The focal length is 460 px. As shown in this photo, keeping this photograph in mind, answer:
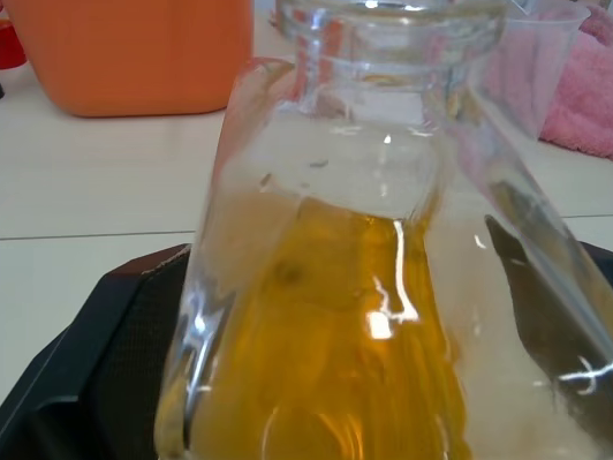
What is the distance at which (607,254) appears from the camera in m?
0.070

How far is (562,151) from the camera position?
0.302 meters

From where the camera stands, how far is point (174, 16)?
0.267 m

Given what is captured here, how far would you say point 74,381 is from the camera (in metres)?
0.052

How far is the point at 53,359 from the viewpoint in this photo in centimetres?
5.4

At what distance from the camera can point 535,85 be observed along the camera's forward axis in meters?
0.216

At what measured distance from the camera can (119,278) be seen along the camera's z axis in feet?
0.210

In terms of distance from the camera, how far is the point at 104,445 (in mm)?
55

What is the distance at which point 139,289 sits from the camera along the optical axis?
6.2cm
